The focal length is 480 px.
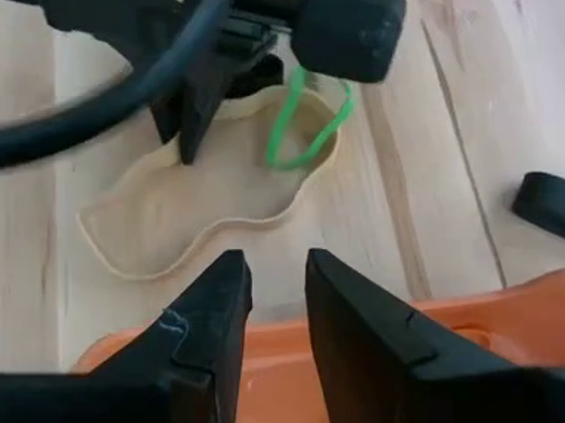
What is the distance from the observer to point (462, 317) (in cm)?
20.8

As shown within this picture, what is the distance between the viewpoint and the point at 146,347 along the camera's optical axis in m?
0.063

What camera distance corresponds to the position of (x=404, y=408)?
0.063 meters

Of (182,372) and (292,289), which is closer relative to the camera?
(182,372)

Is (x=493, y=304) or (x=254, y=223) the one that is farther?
(x=254, y=223)

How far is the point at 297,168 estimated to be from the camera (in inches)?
10.19

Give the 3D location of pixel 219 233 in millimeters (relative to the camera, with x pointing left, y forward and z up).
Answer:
(34, 251, -11)

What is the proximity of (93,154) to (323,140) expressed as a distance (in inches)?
5.10

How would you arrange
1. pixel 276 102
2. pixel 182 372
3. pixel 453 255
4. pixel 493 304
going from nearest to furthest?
1. pixel 182 372
2. pixel 493 304
3. pixel 453 255
4. pixel 276 102

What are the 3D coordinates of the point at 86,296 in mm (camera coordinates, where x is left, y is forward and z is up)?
(102, 243, -44)

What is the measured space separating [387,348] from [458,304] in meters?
0.134

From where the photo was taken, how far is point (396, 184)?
0.255 metres

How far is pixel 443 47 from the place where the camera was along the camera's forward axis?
0.276 metres

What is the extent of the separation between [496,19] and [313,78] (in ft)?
0.360

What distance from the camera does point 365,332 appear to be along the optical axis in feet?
0.242

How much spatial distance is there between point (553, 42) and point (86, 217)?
0.902ft

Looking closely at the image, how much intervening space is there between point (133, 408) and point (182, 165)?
0.235 m

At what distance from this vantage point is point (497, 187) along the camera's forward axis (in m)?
0.254

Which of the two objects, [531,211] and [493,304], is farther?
[531,211]

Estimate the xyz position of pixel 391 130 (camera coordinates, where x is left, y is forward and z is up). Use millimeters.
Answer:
(-58, 264, 44)

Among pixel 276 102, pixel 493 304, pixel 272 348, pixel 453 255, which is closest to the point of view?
pixel 493 304

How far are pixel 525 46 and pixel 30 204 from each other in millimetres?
290

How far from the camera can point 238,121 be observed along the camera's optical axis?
10.53 inches
